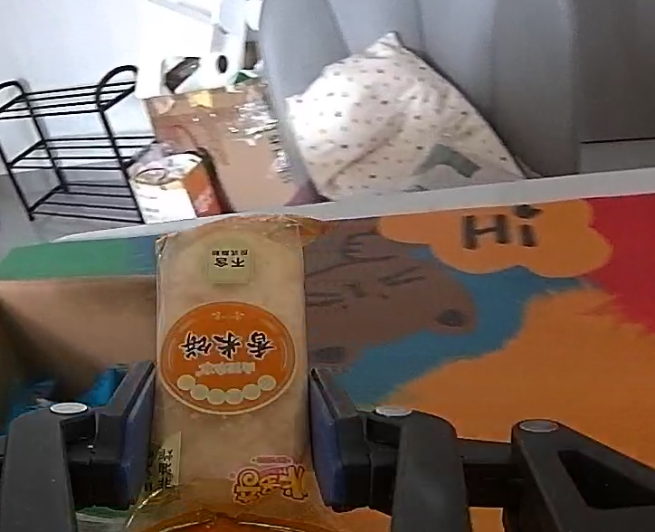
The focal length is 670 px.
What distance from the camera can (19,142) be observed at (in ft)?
7.804

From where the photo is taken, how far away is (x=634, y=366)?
1.069 feet

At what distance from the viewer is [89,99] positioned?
213.8 cm

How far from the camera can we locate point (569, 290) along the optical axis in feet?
1.263

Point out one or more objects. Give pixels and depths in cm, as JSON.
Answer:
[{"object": "grey armchair", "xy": [426, 3], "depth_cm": 95.9}]

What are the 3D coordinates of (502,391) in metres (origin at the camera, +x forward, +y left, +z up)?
(0.337, -0.091, -0.065)

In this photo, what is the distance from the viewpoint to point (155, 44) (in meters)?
1.732

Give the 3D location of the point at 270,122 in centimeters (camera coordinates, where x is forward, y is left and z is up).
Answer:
(176.8, 15.0, 38.1)

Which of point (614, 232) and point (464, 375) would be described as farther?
point (614, 232)

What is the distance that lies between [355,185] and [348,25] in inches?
10.09

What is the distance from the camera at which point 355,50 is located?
3.247 feet

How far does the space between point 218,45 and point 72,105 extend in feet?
2.290

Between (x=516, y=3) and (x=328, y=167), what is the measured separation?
0.359 m

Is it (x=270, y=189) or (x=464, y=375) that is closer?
(x=464, y=375)

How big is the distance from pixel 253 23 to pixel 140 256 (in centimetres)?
142.5

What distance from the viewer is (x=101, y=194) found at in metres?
2.293

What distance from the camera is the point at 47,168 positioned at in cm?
241.7

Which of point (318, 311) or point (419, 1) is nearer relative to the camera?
point (318, 311)
